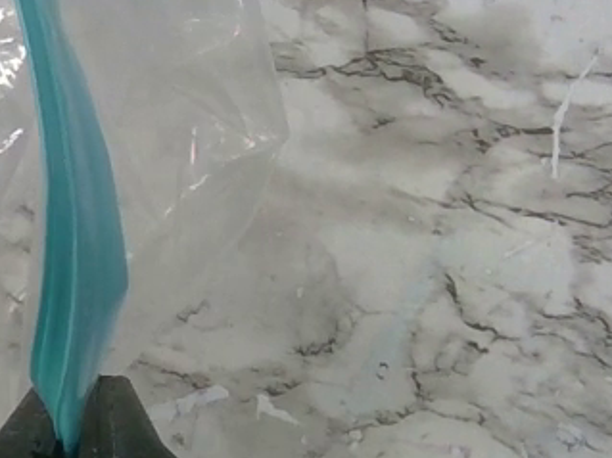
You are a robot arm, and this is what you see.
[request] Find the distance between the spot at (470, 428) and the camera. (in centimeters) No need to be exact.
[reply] roughly 29 centimeters
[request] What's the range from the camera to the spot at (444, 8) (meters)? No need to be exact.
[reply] roughly 0.31 meters
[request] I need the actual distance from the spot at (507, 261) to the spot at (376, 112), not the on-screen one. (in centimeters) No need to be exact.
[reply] roughly 7 centimeters
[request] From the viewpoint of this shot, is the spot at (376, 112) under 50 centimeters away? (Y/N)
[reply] Y
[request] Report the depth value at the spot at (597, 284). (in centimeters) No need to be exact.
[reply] roughly 29 centimeters
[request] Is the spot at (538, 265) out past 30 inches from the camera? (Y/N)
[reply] N
